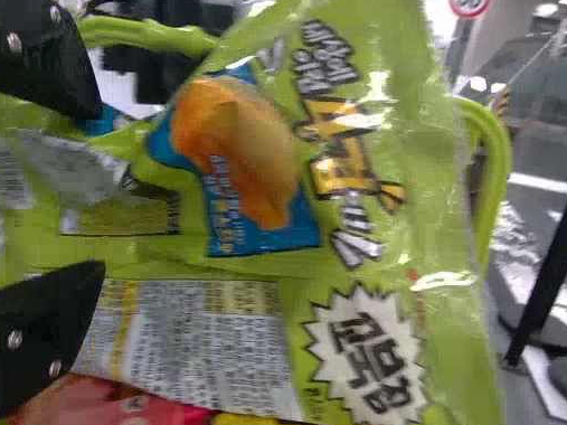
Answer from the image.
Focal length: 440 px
[INFO] depth reading for the point at (539, 314) (metres): 1.82
[INFO] depth reading for the point at (530, 267) (metres): 2.70
[INFO] depth reading for the point at (507, 396) (metres): 1.63
[INFO] depth reading for the point at (507, 264) (metres): 2.70
[INFO] depth reading for the point at (57, 18) (metres): 0.14
[INFO] depth reading for the point at (206, 1) (metres): 0.20
[INFO] Distance (the point at (206, 1), the point at (57, 18)) (metres): 0.09
